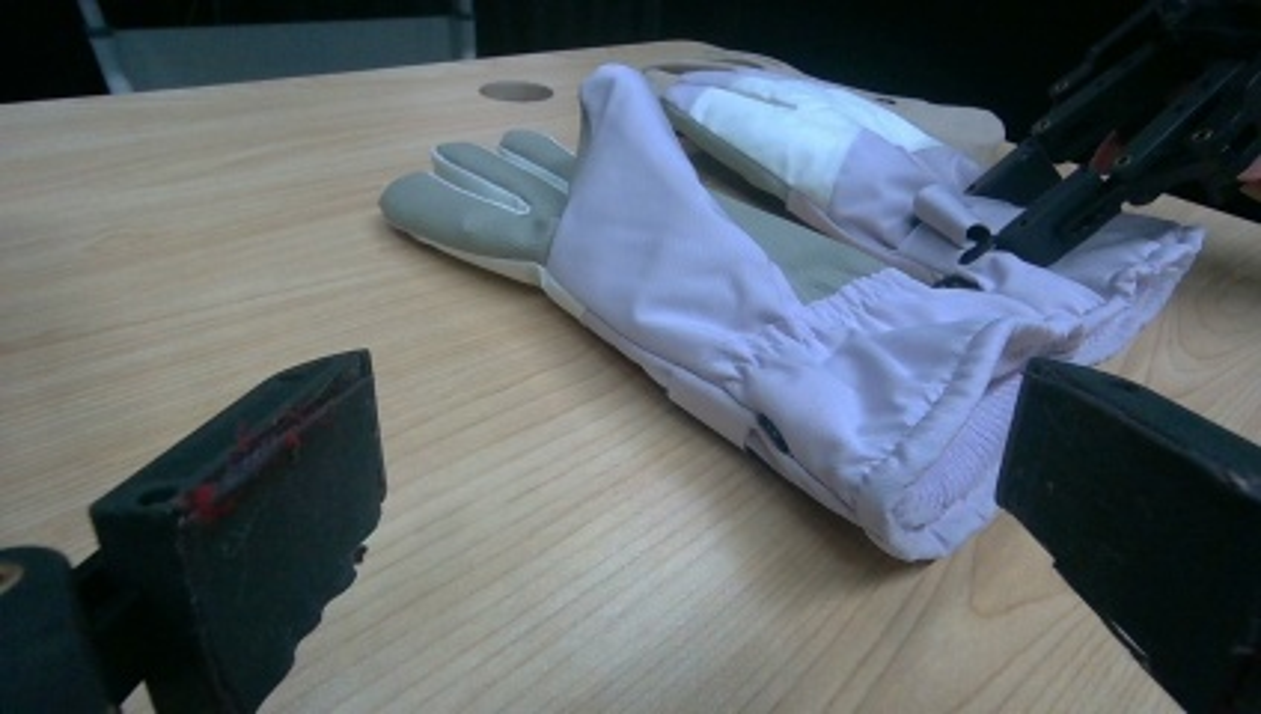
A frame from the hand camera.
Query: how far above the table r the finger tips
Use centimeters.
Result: 5.4 cm.
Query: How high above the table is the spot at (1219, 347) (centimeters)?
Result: 0.0 cm.
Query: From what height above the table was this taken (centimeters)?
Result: 12.8 cm.
